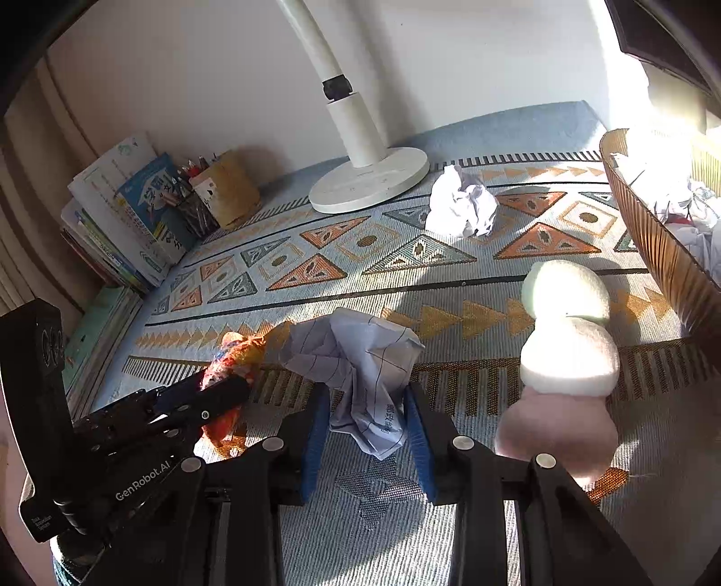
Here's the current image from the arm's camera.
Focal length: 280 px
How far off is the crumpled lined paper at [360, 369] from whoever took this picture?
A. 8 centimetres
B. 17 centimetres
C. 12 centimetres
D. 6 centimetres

C

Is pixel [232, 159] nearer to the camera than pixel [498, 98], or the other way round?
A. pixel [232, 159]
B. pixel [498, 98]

B

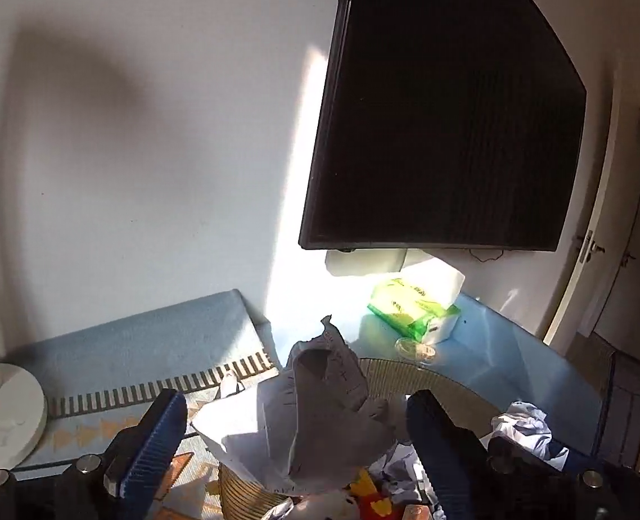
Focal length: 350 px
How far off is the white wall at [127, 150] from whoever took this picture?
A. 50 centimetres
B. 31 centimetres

B

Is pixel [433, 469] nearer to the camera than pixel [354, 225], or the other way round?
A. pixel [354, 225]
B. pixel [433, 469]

B

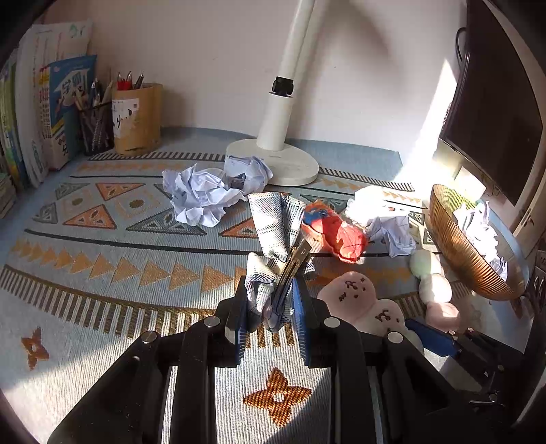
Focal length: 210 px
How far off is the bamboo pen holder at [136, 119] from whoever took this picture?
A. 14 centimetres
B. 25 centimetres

B

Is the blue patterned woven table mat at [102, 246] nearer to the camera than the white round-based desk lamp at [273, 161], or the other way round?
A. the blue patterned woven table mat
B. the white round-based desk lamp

A

